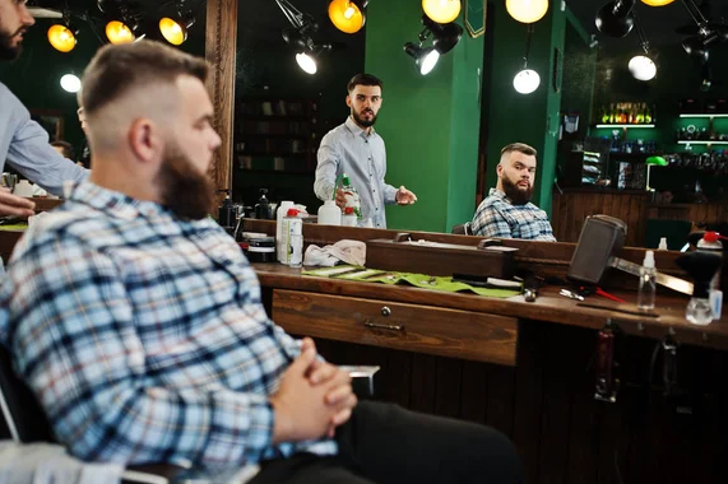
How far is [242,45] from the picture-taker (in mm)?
3329

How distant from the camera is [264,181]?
326 cm

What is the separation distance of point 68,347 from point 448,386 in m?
1.75

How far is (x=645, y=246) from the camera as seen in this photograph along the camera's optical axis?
2.37 metres

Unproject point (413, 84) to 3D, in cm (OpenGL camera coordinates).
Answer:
(25, 80, -310)

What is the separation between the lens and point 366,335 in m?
2.06

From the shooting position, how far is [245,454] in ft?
3.45

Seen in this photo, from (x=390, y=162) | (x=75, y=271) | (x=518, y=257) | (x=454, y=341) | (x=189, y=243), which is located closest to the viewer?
(x=75, y=271)

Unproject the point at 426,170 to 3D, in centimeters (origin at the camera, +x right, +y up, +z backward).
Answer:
(31, 36, -305)

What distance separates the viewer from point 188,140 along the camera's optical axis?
3.97 feet

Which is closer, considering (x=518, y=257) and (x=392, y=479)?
(x=392, y=479)

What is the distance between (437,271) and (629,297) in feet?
2.25

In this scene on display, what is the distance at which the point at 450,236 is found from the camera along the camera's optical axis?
271 cm

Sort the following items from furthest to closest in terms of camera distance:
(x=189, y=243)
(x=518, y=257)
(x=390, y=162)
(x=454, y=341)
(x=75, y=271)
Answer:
(x=390, y=162) → (x=518, y=257) → (x=454, y=341) → (x=189, y=243) → (x=75, y=271)

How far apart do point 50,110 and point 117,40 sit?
49.9 inches

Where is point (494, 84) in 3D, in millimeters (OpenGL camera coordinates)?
(639, 774, -3019)

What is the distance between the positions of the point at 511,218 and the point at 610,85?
1.20 metres

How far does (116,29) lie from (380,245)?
2470 mm

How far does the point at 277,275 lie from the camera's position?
7.33 feet

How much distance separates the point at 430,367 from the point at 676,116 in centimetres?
214

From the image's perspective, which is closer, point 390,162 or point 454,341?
point 454,341

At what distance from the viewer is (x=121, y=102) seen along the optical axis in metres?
1.16

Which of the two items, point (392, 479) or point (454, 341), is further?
point (454, 341)
